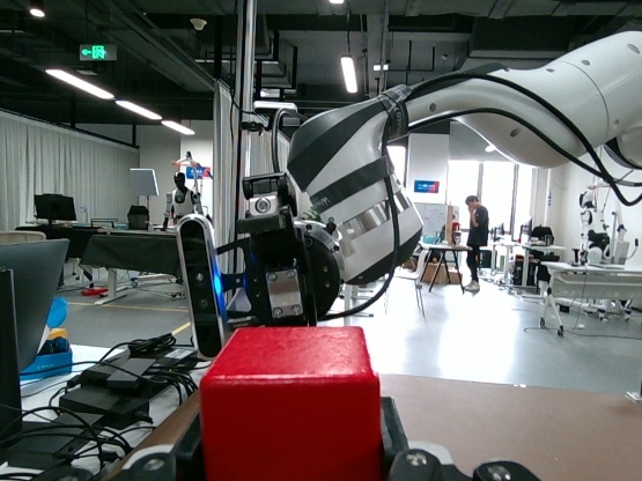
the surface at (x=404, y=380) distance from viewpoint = 127 centimetres.
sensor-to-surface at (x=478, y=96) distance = 43 centimetres.
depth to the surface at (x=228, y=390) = 13 centimetres.
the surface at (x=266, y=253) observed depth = 40 centimetres.
